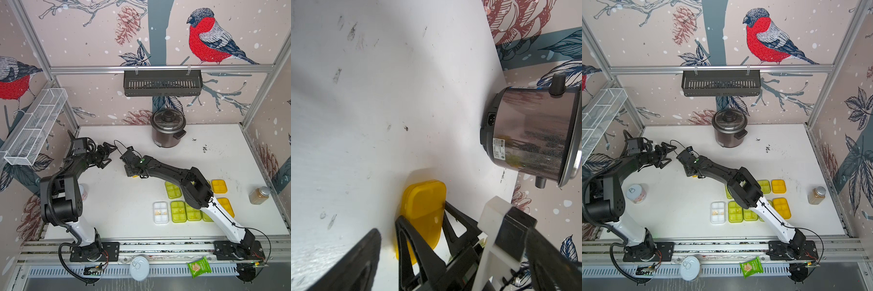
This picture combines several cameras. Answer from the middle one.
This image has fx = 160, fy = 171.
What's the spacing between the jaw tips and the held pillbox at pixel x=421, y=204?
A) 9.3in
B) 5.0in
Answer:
B
